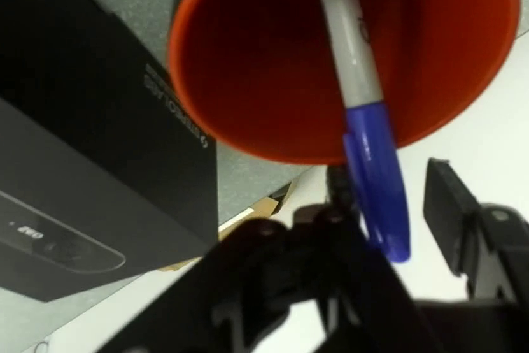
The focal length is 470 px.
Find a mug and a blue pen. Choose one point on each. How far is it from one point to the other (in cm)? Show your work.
Mug: at (268, 45), depth ≈ 17.3 cm
Blue pen: at (374, 173), depth ≈ 13.6 cm
Offset across the image ≈ 5.6 cm
Depth offset = 17.3 − 13.6 = 3.7 cm
Straight-line distance = √(offset across the image² + depth offset²) = √(5.6² + 3.7²) = 6.7 cm
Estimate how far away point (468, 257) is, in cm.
13.2
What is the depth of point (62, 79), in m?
0.153
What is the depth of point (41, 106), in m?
0.140
